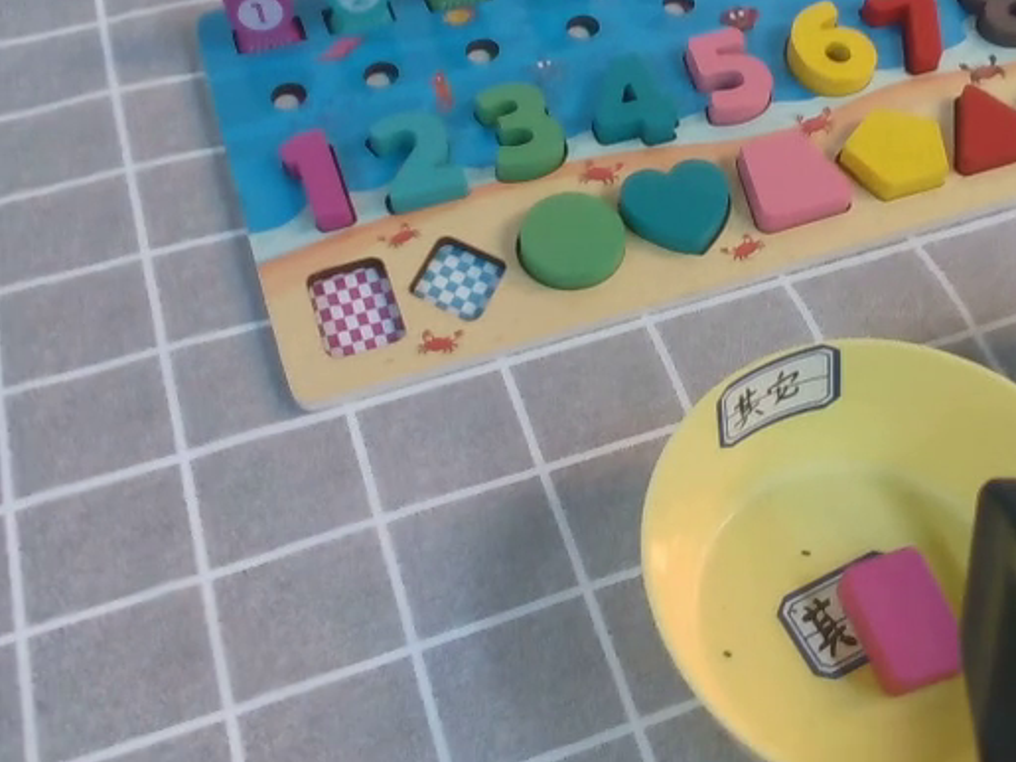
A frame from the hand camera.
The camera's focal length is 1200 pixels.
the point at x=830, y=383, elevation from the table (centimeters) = 3.5
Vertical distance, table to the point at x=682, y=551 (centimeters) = 1.8
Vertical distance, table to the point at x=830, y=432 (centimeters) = 1.6
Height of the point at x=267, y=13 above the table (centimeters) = 1.9
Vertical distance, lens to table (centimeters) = 30.8
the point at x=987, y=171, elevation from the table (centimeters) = 0.0
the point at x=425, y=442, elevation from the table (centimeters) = 0.0
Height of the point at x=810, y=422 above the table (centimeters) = 2.0
